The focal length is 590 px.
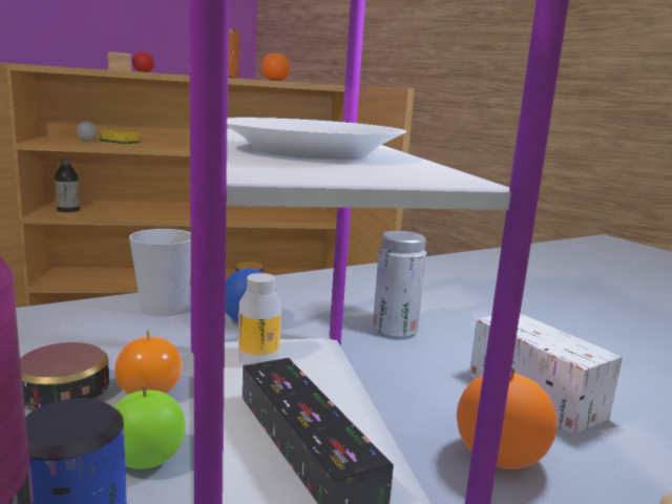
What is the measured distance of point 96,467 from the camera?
0.286m

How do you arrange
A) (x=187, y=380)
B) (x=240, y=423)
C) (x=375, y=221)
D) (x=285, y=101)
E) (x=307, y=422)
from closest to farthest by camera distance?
1. (x=307, y=422)
2. (x=240, y=423)
3. (x=187, y=380)
4. (x=375, y=221)
5. (x=285, y=101)

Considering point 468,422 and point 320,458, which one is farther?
point 468,422

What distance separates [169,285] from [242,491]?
0.382 m

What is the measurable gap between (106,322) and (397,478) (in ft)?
1.482

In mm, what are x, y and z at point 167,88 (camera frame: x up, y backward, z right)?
(490, -1759, -506)

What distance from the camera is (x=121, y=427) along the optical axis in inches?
11.88

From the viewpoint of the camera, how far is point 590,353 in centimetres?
57.8

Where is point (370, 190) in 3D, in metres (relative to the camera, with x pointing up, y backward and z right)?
(0.031, -0.295, 0.017)

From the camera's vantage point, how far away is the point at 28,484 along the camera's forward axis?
227 millimetres

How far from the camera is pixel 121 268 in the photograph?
6.074 feet

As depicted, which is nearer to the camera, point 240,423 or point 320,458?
point 320,458

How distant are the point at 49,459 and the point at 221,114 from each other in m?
0.179

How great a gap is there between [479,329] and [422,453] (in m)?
0.178

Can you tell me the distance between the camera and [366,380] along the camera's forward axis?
25.30 inches

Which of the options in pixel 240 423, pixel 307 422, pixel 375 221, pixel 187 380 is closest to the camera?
pixel 307 422

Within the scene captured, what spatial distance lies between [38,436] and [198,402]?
7.7 centimetres

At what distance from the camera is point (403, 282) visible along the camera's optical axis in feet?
2.399

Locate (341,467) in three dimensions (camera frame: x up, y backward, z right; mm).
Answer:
(-154, -417, 4)

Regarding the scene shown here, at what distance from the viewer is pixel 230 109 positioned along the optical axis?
1.809 meters

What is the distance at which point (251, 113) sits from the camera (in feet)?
5.986

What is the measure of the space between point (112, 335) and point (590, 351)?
54.1cm
